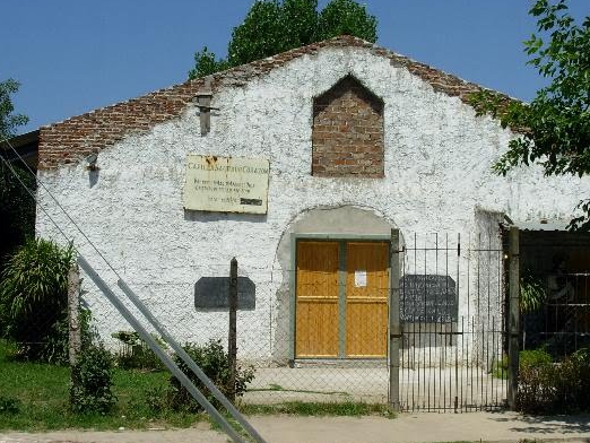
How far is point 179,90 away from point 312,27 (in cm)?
1762

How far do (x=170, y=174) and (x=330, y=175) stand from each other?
2745mm

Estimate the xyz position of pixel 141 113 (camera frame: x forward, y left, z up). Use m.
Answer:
(14.22, 2.58, 1.82)

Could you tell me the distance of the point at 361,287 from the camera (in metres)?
14.4

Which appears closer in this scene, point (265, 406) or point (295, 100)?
point (265, 406)

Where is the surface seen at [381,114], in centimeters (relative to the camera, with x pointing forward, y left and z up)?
(1465, -153, 188)

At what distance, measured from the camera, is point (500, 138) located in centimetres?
1470

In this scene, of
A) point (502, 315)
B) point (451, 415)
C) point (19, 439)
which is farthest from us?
point (502, 315)

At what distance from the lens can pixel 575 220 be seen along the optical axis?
9.19 meters

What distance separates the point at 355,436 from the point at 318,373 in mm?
4883

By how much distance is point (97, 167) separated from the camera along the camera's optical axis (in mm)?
14025

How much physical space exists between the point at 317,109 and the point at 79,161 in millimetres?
4122

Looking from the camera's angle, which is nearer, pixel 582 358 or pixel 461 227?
pixel 582 358

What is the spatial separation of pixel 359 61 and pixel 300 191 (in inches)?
100

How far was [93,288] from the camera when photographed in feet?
45.9

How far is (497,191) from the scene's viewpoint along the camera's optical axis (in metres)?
14.6

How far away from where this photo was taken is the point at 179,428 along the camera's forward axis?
28.9ft

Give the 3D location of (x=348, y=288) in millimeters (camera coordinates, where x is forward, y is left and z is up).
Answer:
(14417, -937, -1173)

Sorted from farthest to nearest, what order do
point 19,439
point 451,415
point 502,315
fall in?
point 502,315 → point 451,415 → point 19,439

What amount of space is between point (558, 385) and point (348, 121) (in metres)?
6.44

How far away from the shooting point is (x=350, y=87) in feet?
48.2

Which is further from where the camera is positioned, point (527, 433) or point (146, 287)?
point (146, 287)

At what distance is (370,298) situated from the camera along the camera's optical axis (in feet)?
47.3
